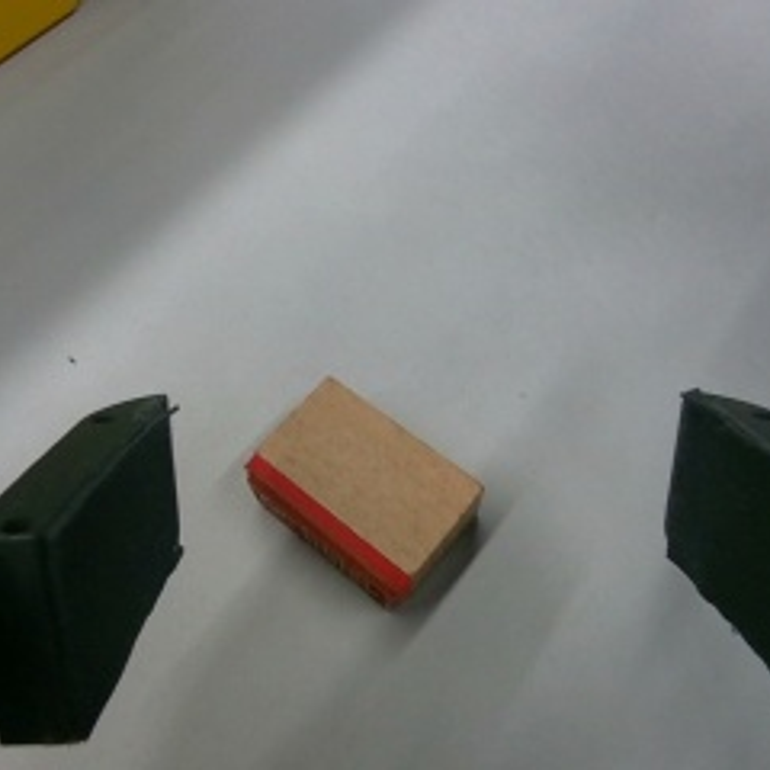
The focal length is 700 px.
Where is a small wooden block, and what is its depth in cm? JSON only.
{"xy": [367, 489], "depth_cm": 11.9}
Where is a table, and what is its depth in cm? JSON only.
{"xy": [652, 206], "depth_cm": 16.7}
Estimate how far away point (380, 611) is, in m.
0.124
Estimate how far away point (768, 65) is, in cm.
18.8
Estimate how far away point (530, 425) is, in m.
0.141
